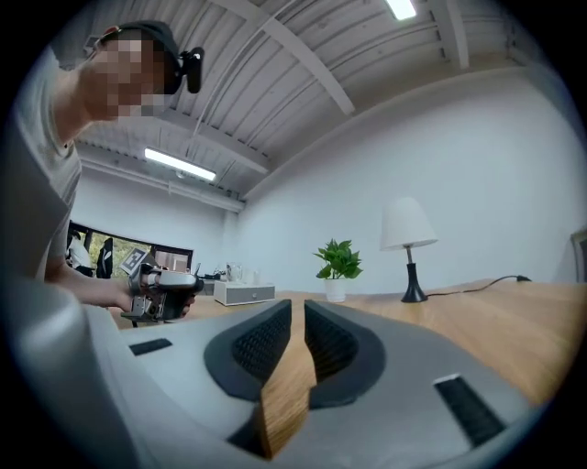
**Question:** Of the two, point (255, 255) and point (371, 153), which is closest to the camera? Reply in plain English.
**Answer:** Depth-wise, of point (255, 255) and point (371, 153), the nearer is point (371, 153).

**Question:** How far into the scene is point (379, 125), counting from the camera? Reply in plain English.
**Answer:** Relative to the camera, point (379, 125) sits at a depth of 1.15m.

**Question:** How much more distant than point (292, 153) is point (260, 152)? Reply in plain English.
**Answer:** Point (260, 152) is farther from the camera than point (292, 153) by 0.32m.

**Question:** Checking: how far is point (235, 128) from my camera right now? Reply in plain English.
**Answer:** Point (235, 128) sits 1.83m from the camera.

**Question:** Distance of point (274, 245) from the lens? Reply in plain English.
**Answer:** Point (274, 245) has a depth from the camera of 2.12m.

